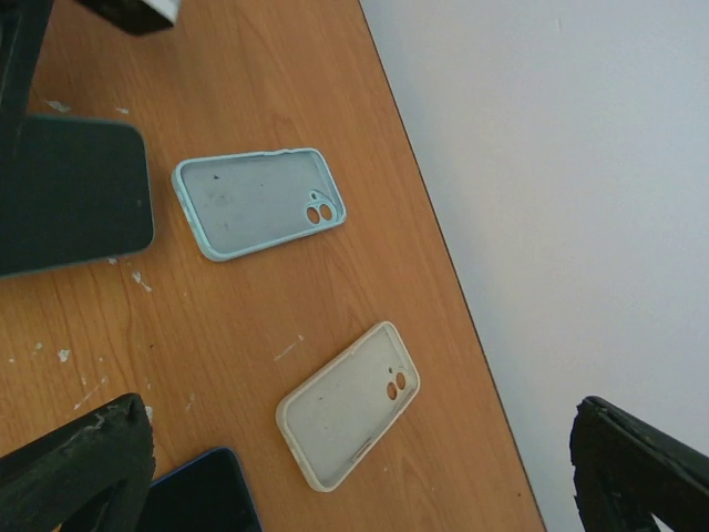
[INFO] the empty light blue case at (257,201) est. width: 0.079 m
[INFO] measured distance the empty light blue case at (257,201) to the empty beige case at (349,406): 0.181 m
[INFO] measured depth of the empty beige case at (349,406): 0.353 m
